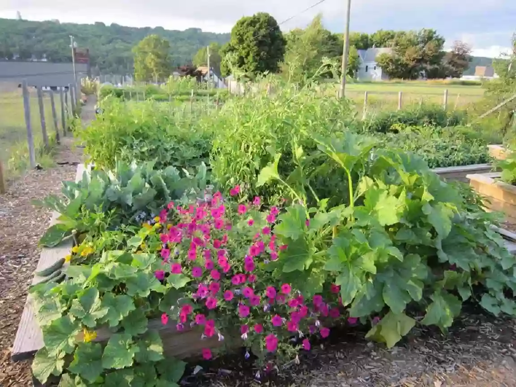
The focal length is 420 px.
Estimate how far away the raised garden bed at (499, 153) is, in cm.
534.4
